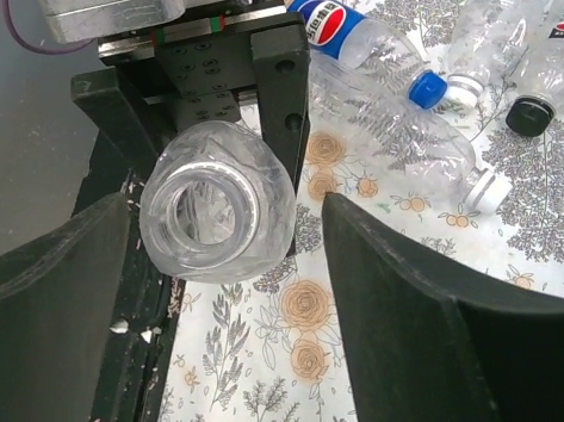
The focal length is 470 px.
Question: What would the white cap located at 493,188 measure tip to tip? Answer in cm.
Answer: Approximately 3.1 centimetres.

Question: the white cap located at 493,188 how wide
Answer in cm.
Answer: Approximately 2.1 centimetres.

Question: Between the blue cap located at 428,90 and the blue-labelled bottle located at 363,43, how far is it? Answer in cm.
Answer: Approximately 7.3 centimetres.

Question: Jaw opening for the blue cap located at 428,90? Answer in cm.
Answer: Approximately 2.7 centimetres.

